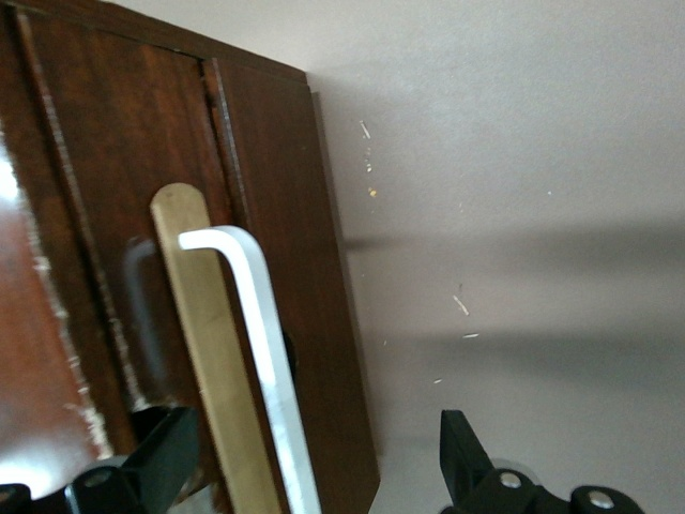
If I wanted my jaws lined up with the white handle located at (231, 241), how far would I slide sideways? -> My estimate is 0.034 m left.
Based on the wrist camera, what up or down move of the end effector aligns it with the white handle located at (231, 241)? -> It's 0.070 m up.
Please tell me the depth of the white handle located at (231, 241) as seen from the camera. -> Close to 0.162 m.
